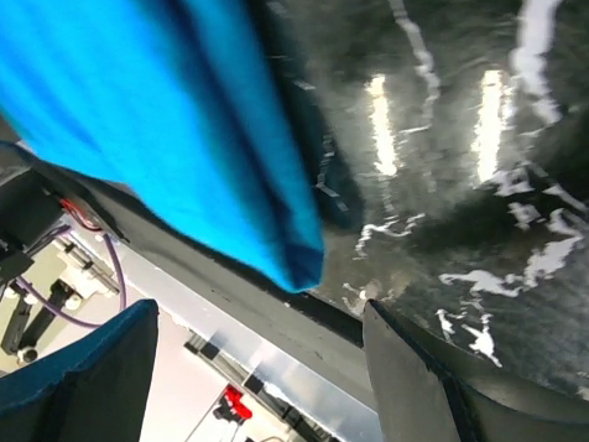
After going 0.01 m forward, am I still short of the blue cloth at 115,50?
Yes.
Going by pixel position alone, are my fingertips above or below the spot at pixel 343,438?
Above.
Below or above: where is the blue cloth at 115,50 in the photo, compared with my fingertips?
Above.
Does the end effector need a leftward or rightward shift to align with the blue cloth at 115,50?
left
